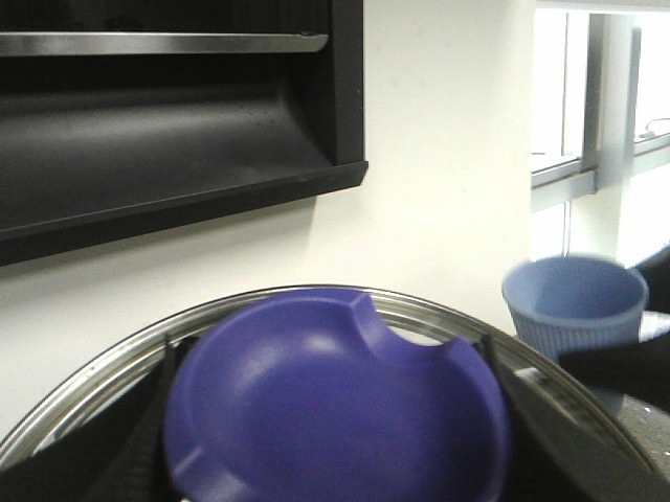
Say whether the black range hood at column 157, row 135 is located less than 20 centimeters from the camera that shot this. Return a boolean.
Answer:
False
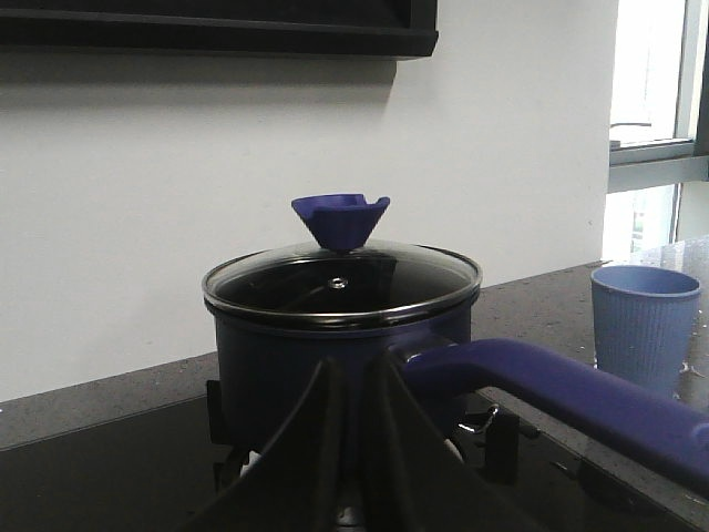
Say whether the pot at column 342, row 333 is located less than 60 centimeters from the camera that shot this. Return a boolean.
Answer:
True
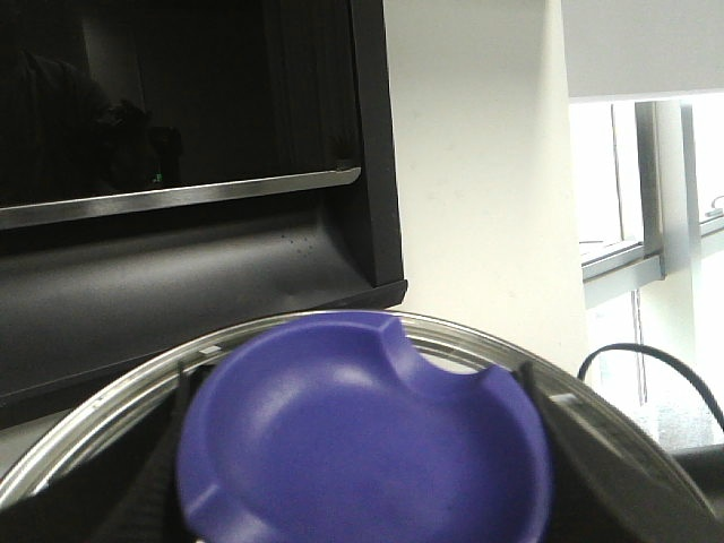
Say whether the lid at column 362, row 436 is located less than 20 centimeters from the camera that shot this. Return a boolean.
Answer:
True
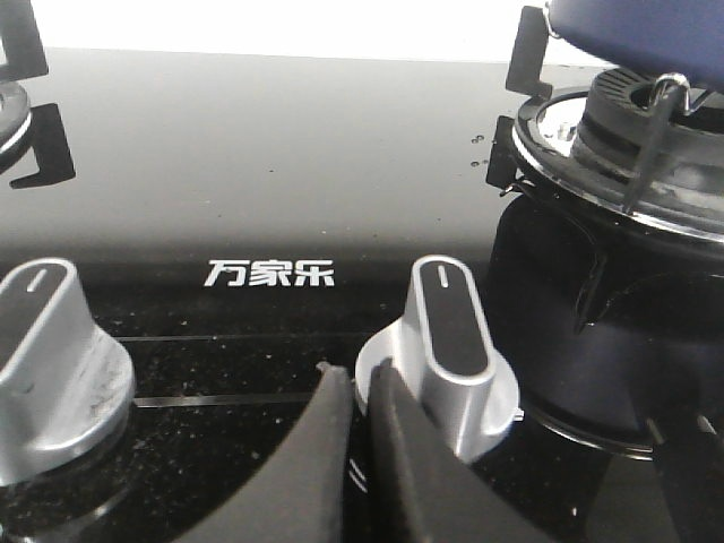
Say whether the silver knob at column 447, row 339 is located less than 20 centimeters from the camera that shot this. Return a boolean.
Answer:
True
